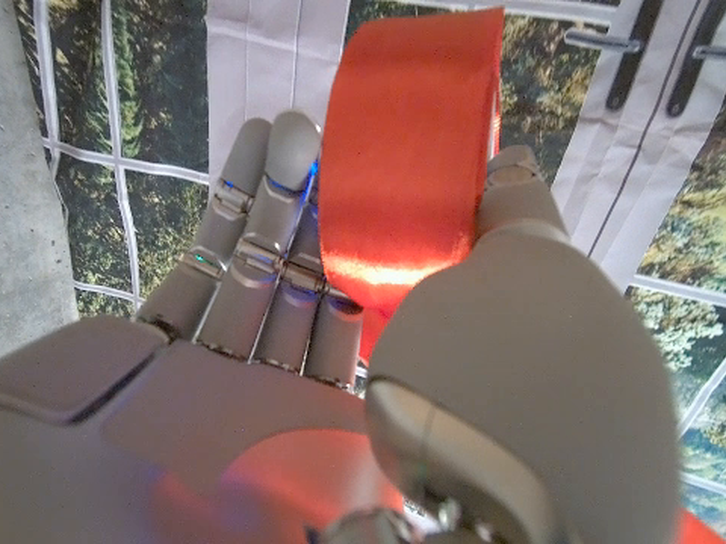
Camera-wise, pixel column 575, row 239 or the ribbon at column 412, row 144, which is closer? the ribbon at column 412, row 144
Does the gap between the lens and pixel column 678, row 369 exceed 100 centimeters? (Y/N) N
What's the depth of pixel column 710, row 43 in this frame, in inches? roughly 12.6 inches
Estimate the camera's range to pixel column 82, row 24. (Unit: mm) roughly 392 millimeters
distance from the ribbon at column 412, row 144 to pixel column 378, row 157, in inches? roughly 0.3 inches
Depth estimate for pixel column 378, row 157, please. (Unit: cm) roughly 8.6 centimeters
